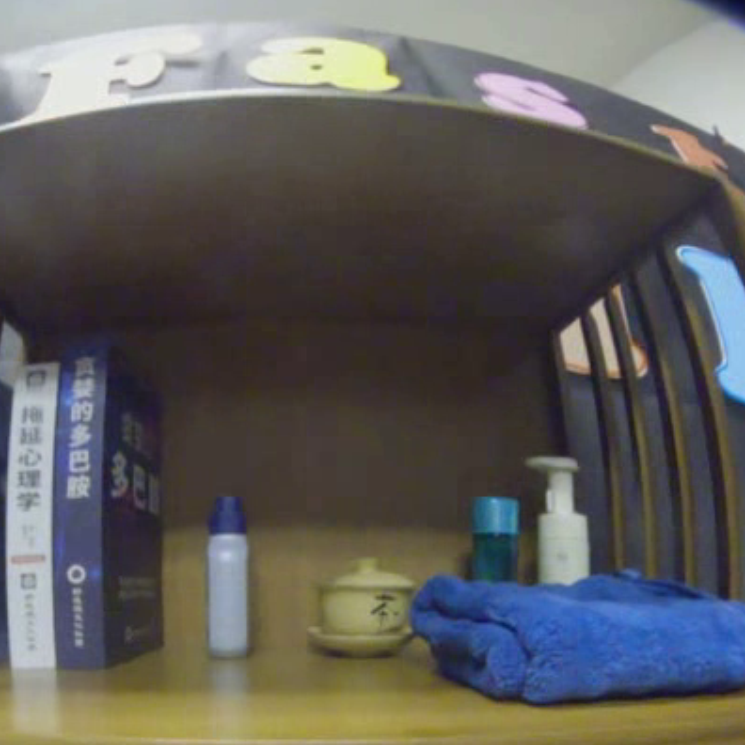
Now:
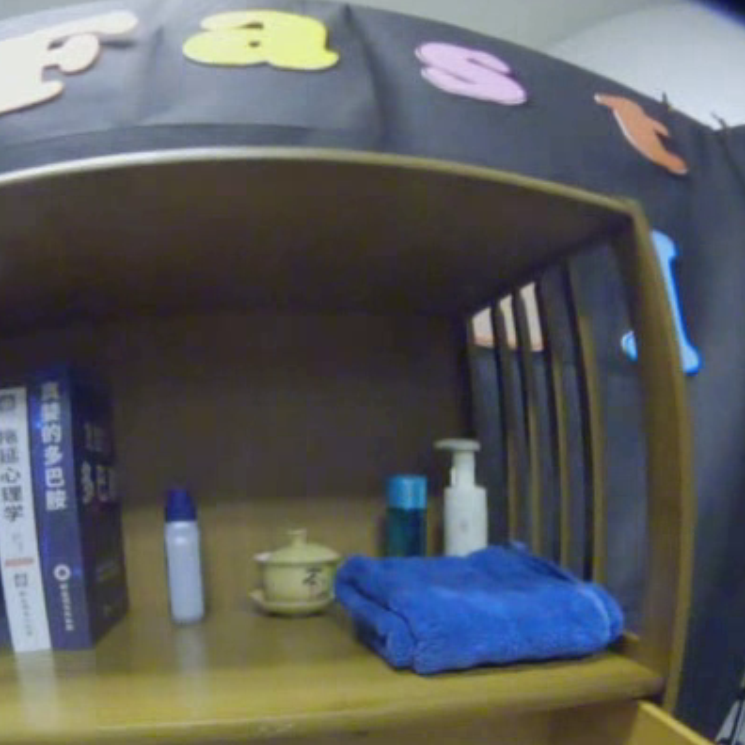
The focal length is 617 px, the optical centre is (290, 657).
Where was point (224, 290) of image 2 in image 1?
[301, 331]
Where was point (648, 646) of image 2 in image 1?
moved
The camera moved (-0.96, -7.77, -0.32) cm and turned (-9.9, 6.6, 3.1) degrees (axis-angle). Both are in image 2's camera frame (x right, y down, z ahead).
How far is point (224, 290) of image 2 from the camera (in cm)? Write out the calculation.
In image 1: (301, 331)
Lens distortion: too large to triangulate
Depth ≈ 47.2 cm
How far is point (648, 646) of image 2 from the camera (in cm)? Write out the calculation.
In image 1: it moved, so can't triangulate
Depth ≈ 36.6 cm
